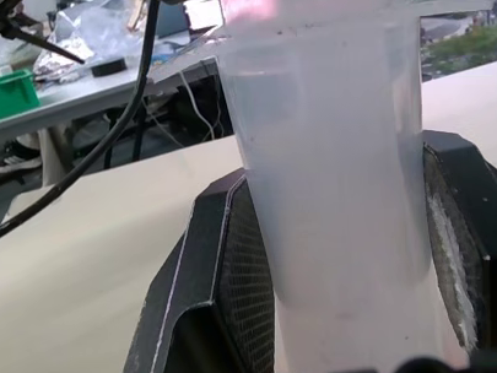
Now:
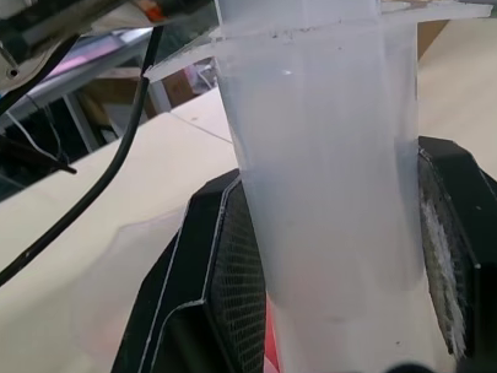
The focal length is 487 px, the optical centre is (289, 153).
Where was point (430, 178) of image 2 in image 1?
on the gripper
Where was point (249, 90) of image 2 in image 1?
moved
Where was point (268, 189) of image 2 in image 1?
moved
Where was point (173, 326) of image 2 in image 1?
on the gripper
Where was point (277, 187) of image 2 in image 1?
moved
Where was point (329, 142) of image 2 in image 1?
moved
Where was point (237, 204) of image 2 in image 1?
on the gripper
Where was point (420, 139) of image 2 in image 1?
on the gripper
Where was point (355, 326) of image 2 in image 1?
moved
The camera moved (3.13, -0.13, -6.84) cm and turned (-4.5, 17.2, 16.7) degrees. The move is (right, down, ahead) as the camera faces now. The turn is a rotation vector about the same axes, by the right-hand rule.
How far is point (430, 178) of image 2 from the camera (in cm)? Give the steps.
Same point in image 1: it moves with the camera, so can't triangulate
Depth ~ 7.9 cm
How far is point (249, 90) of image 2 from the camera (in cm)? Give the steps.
Same point in image 1: it moved, so can't triangulate
Depth ~ 7.9 cm
